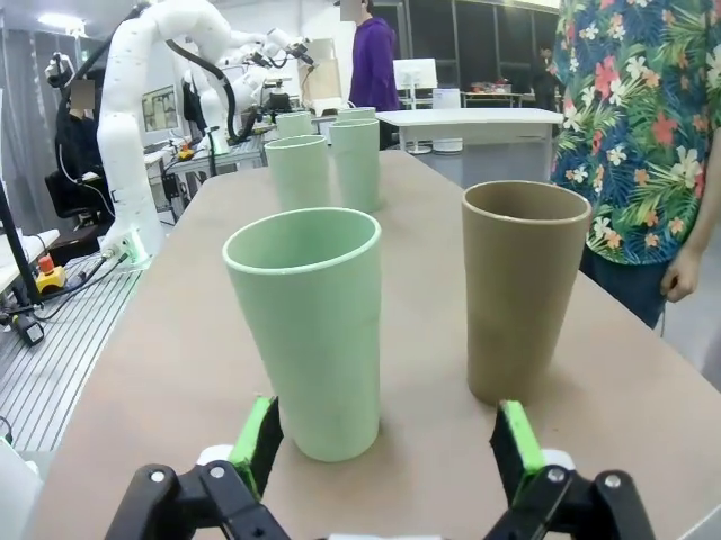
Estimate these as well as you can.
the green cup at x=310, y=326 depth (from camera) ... 20.1 cm
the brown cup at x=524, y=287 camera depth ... 23.6 cm
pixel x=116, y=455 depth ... 28.1 cm
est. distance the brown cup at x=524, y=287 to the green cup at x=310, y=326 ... 13.3 cm
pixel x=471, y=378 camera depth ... 31.5 cm
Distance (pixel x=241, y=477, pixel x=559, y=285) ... 21.8 cm
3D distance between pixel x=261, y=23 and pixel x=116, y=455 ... 604.3 cm
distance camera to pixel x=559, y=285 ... 23.6 cm
